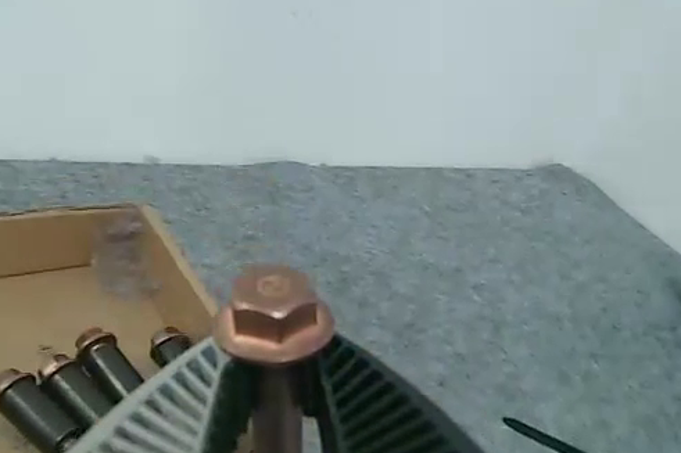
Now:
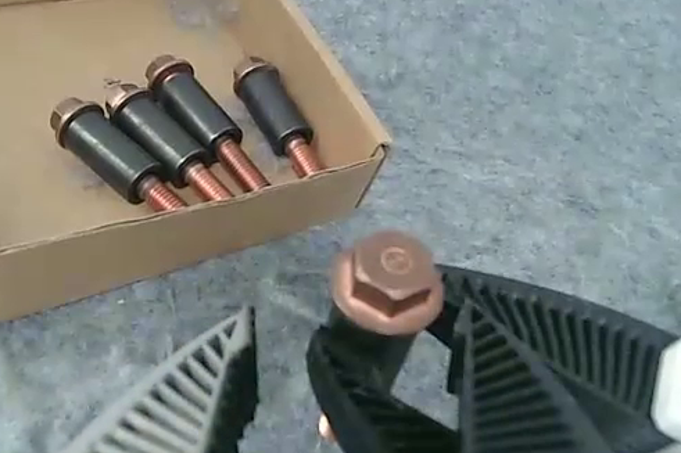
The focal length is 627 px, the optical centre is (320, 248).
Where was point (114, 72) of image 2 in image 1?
[47, 341]
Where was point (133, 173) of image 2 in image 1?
[56, 436]
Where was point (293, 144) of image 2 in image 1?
hidden
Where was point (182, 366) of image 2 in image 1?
on the gripper
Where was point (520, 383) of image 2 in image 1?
on the gripper
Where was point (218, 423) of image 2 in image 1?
on the gripper
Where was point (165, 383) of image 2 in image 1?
on the gripper
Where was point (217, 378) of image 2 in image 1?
on the gripper
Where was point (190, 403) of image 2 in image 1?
on the gripper
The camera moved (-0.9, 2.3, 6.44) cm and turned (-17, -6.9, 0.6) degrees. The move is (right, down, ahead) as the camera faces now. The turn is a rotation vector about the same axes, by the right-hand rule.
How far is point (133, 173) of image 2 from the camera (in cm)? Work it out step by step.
In image 1: (56, 436)
Lens distortion: small
With the camera's turn undone = (56, 436) rotated by (17, 6.9, -0.6) degrees = (151, 243)
Disparity in y = 243 - 173 = 70 px
Pixels from centre = 243 - 248 = -5 px
Depth = (focal length * move down - pixels from centre * move ahead) / disparity = (627 * 2.3 - (-5) * 6.44) / 70 = (1442.1 - (-32.2)) / 70 = 1474.3 / 70 = 21.1 cm
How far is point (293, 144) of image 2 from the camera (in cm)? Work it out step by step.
In image 1: hidden, so can't triangulate
Depth ≈ 24.0 cm
